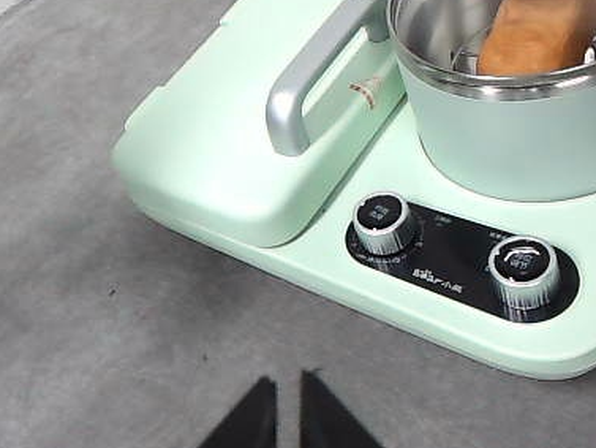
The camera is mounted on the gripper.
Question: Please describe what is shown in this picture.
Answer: A mint green kitchen appliance with a silver handle, two control knobs and a metal-rimmed pot holding an orange-brown object rests on a grey surface, with the dark tips of a gripper visible at the bottom edge.

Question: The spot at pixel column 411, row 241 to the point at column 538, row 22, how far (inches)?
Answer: 5.3 in

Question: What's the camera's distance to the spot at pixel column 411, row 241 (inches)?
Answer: 16.3 in

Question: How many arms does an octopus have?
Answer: Eight arms.

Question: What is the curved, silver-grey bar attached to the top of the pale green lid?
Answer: A handle.

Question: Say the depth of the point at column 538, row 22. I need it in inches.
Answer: 14.8 in

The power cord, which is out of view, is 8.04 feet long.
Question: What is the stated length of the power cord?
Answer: The power cord is 8.04 feet long.

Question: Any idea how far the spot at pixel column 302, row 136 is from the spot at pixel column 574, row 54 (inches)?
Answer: 6.2 in

